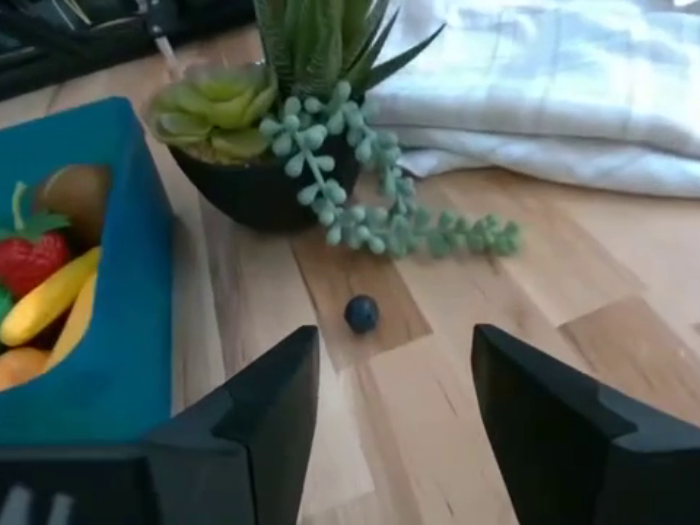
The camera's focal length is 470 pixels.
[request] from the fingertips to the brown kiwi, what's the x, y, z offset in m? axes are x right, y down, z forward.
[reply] (-0.148, -0.054, 0.119)
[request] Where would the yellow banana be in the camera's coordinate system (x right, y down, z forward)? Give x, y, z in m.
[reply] (-0.128, 0.014, 0.194)
